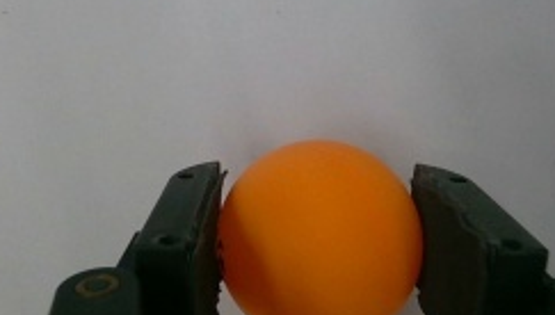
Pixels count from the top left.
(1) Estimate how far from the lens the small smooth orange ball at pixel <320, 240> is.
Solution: Approximately 6.9 cm
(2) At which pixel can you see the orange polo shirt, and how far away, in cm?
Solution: Can't see any orange polo shirt
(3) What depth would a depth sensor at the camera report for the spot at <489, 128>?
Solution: Approximately 12.3 cm
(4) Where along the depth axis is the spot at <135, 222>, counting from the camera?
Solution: Approximately 12.5 cm
